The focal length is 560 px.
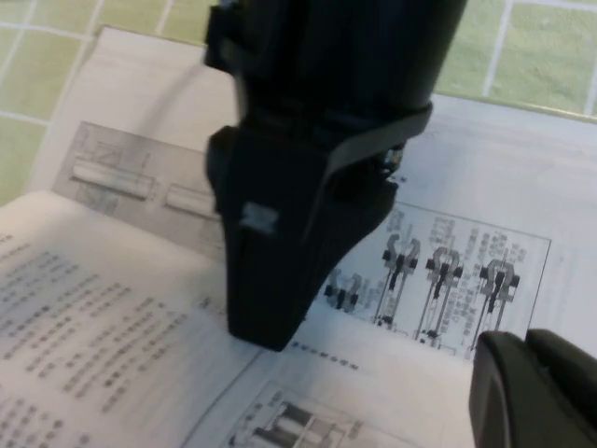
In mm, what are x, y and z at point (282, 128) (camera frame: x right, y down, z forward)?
(-3, -27, 144)

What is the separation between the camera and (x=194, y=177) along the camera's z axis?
277 mm

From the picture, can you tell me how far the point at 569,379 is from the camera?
91mm

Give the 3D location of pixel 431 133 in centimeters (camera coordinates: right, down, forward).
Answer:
(6.1, -4.4, 25.2)

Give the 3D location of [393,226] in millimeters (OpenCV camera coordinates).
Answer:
(42, -2, 242)

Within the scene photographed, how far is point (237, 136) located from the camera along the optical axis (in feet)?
0.462

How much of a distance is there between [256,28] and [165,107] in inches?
5.63

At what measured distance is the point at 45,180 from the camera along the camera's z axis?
29.9 cm

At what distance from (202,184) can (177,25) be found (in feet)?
0.358

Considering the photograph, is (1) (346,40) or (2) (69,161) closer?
(1) (346,40)

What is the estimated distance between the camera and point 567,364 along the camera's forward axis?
94mm

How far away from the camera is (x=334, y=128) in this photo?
0.513 ft

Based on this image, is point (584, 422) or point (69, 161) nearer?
point (584, 422)

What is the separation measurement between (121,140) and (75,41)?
0.271 feet

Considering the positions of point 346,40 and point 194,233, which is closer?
point 346,40

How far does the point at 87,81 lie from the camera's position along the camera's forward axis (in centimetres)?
31.5

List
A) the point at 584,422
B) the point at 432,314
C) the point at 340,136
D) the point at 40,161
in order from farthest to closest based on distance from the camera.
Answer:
1. the point at 40,161
2. the point at 432,314
3. the point at 340,136
4. the point at 584,422

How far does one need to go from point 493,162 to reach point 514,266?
0.150 feet

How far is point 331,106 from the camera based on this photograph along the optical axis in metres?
0.167

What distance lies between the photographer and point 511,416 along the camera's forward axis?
7.9 centimetres

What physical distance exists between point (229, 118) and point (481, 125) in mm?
120

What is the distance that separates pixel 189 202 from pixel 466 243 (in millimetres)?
130

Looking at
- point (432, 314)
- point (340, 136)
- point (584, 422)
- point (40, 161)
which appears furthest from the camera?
point (40, 161)
